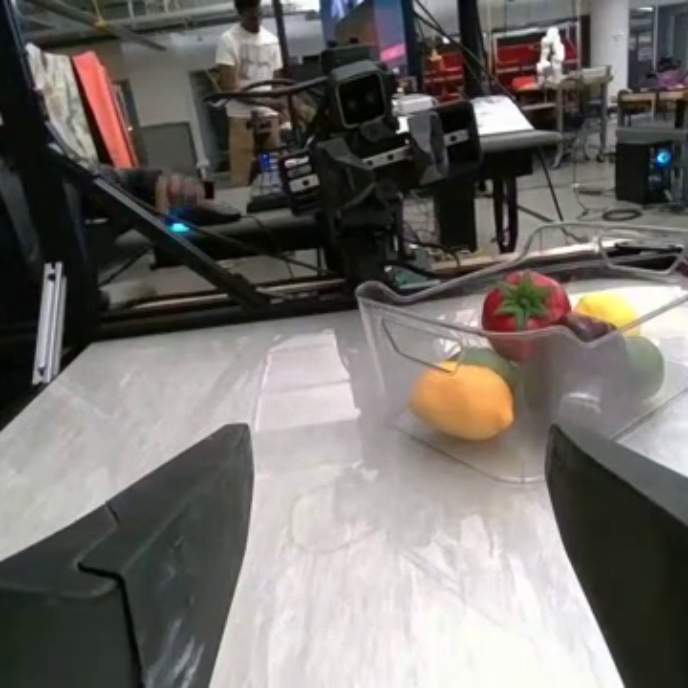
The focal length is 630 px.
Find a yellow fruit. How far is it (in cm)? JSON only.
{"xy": [459, 392], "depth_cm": 40.7}
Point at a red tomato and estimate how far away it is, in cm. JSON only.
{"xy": [528, 304], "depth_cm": 42.3}
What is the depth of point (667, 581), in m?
0.073
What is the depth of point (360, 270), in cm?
75.2
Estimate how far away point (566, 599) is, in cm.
29.9
